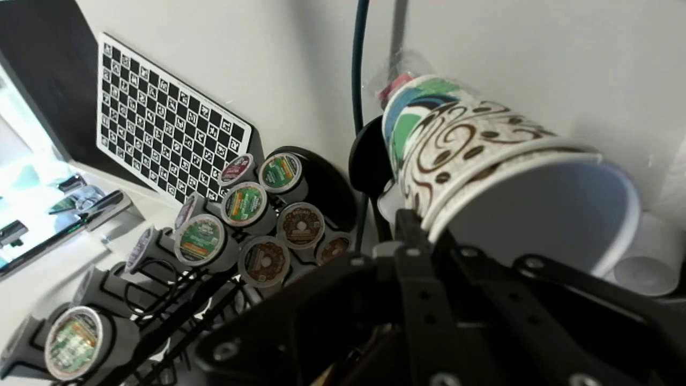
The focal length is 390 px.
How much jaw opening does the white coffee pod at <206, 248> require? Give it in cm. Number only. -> 5.9
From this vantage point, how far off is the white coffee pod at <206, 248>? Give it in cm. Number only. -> 36.0
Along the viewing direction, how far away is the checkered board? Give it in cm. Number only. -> 58.6
